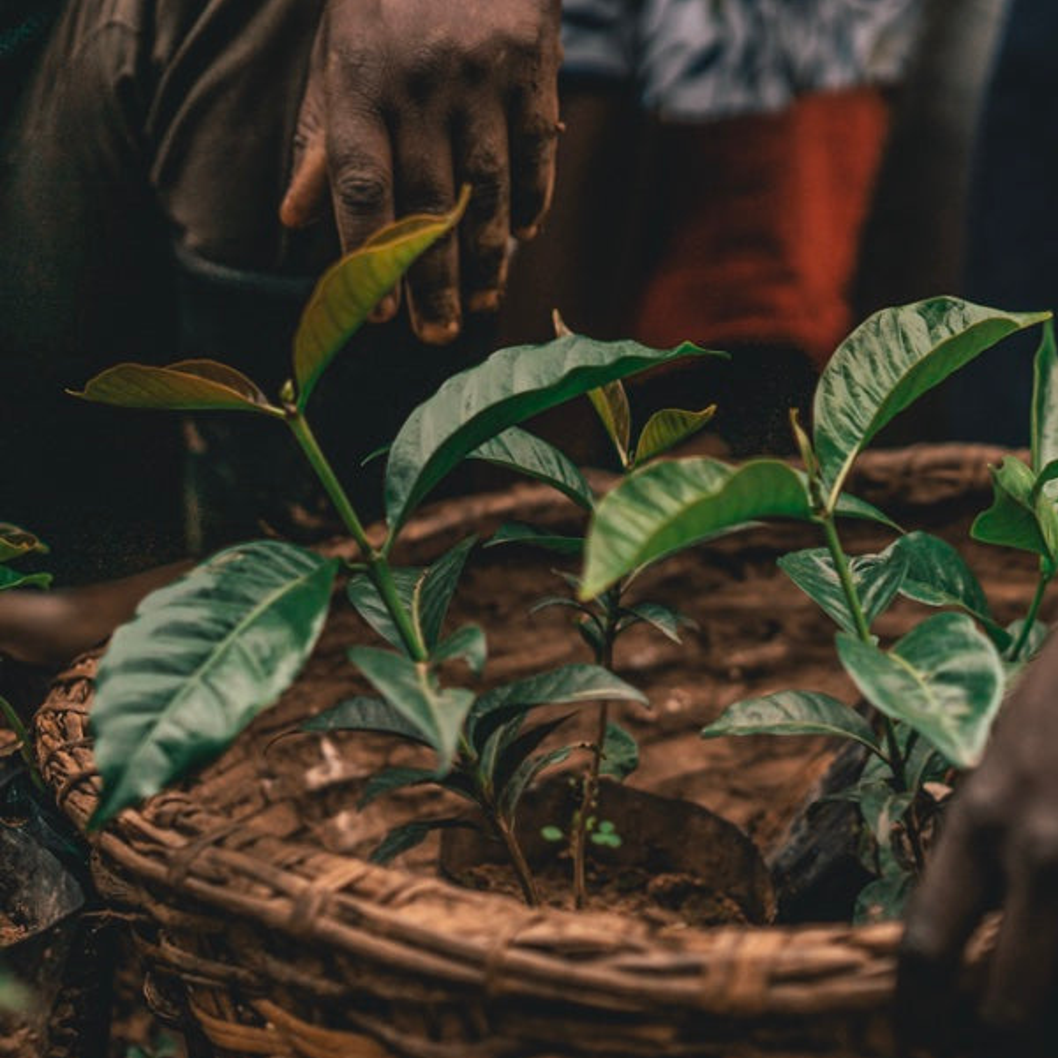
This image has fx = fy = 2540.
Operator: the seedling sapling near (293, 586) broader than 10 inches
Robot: no
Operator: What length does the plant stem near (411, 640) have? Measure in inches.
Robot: 7.4
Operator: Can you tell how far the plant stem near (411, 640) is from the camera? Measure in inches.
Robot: 34.0
